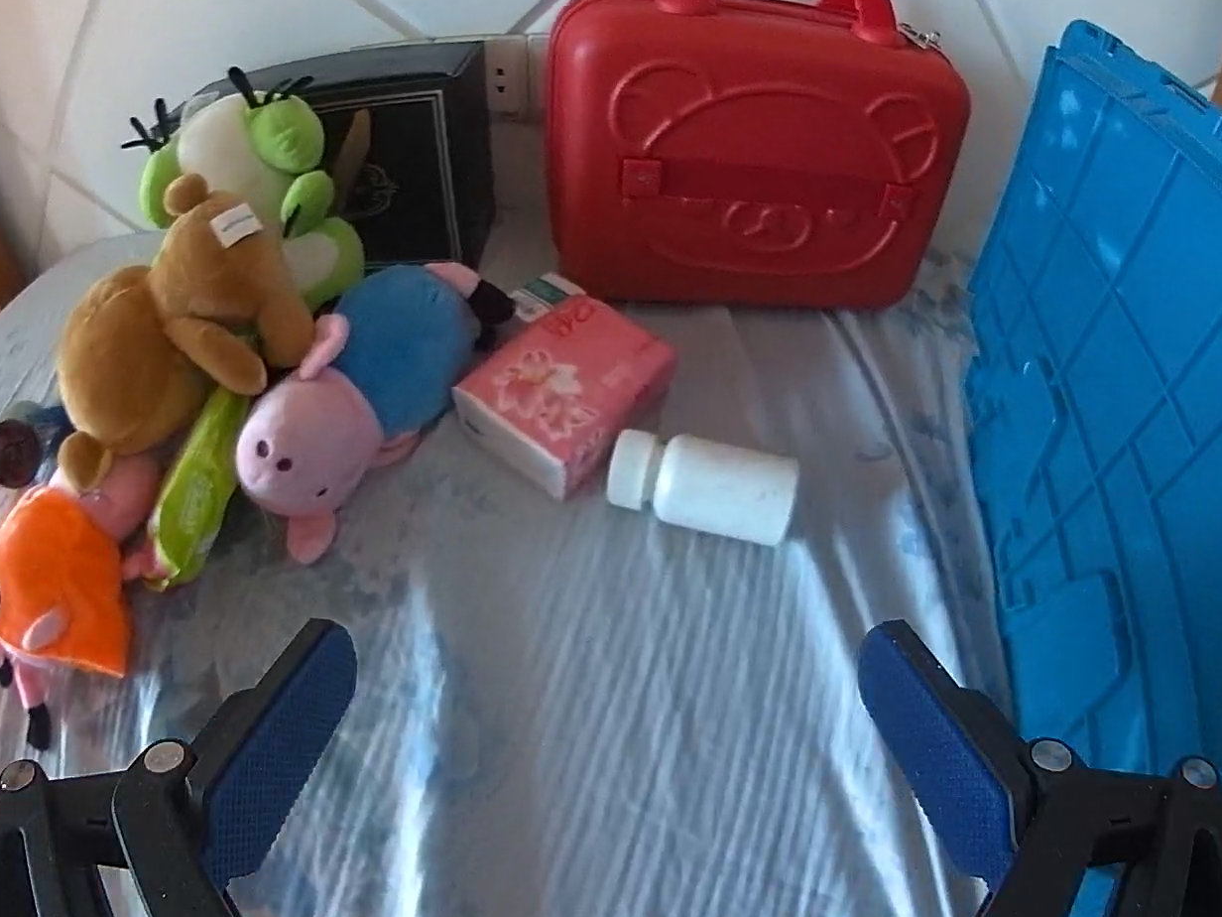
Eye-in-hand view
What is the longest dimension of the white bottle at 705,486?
10.0 cm
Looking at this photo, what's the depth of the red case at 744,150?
34.4 cm
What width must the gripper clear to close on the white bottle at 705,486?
4.7 cm
